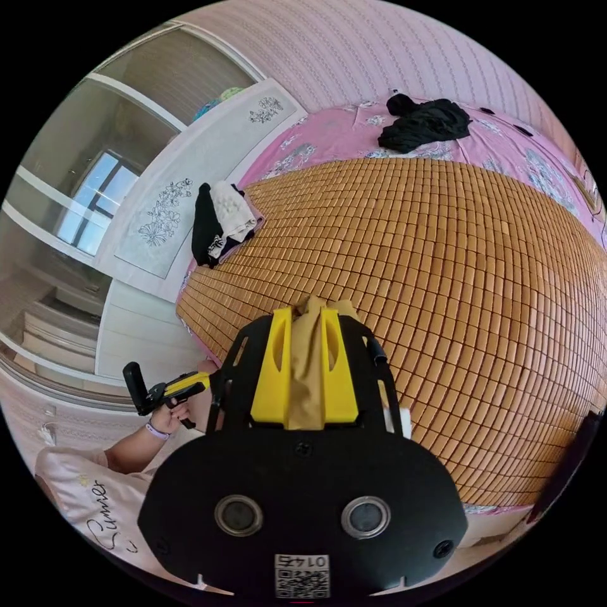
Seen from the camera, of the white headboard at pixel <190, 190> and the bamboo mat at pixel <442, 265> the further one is the white headboard.
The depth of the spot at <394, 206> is 0.380 m.
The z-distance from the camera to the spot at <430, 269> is 0.301 m.
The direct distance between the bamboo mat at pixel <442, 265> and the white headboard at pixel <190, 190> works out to 1.195 m.
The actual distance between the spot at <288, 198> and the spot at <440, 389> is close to 0.754 m.
